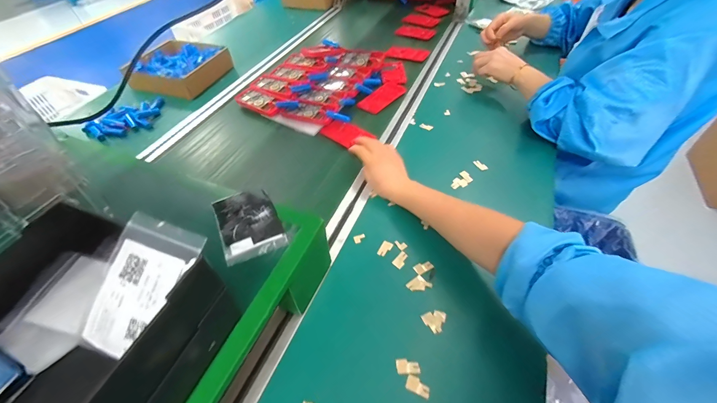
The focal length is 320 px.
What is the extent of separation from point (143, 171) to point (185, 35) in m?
1.932

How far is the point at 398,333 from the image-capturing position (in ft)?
1.514

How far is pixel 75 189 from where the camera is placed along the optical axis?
0.293m

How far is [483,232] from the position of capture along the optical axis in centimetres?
40.4

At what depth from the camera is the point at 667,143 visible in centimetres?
64.4

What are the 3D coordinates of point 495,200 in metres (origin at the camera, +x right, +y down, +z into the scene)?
(0.289, -0.003, 0.670)

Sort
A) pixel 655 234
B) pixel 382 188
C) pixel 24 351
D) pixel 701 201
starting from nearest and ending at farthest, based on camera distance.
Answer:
pixel 24 351 < pixel 382 188 < pixel 701 201 < pixel 655 234

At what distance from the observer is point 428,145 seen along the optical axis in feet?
2.280

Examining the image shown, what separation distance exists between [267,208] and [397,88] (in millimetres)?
505

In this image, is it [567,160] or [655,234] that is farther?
[655,234]

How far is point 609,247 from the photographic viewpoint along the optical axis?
687 mm

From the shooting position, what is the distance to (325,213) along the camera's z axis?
0.575 m

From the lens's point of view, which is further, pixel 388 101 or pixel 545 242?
pixel 388 101

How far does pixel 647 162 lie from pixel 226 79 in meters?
1.032

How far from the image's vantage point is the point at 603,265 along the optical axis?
0.281m

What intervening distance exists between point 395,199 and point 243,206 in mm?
241

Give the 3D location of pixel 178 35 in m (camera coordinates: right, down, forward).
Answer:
(-1.116, -1.028, 1.969)

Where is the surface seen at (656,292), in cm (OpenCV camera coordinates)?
(22.2, 6.8, 23.6)

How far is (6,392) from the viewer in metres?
0.220

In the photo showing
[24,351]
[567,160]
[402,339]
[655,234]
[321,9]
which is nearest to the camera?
[24,351]

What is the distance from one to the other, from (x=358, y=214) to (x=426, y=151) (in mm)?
255

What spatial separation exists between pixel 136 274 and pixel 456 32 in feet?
3.479

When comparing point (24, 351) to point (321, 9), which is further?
point (321, 9)
